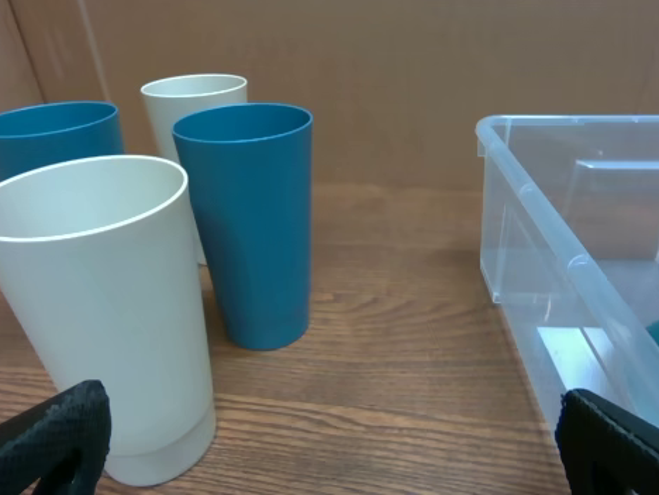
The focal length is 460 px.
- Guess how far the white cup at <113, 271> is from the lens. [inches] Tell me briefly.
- Approximately 7.1 inches.
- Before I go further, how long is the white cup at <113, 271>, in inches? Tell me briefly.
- 6.9 inches or so.
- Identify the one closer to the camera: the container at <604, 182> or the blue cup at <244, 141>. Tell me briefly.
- The blue cup is closest.
